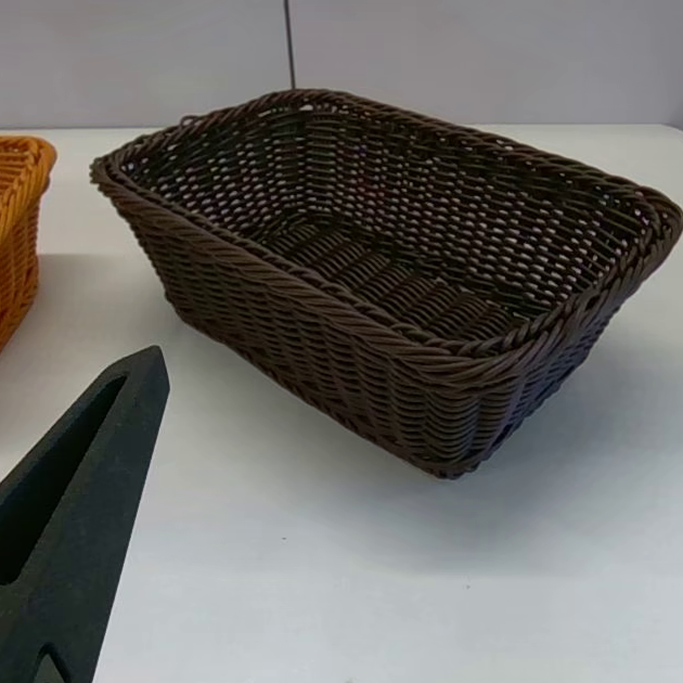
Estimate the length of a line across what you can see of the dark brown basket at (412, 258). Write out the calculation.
Physical size ≈ 21.1 cm
Opposite edges: (272, 378), (436, 120)
Size in the image = √((436 - 272)² + (378 - 120)²) = 306 px
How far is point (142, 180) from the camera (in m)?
0.466
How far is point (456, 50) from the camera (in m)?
0.702
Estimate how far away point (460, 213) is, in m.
0.497
